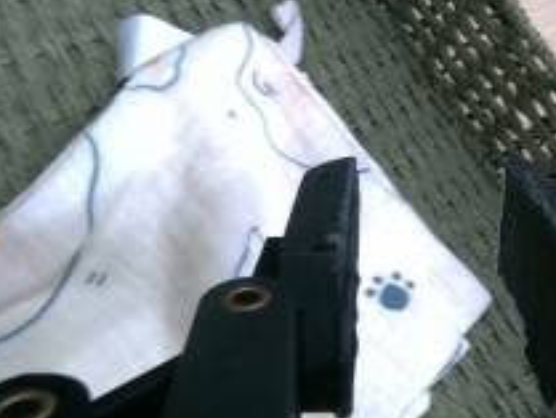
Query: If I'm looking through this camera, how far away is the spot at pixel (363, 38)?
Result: Around 261 mm
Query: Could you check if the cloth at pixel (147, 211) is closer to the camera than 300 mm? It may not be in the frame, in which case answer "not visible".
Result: Yes
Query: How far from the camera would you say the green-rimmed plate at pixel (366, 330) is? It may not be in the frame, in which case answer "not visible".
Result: not visible
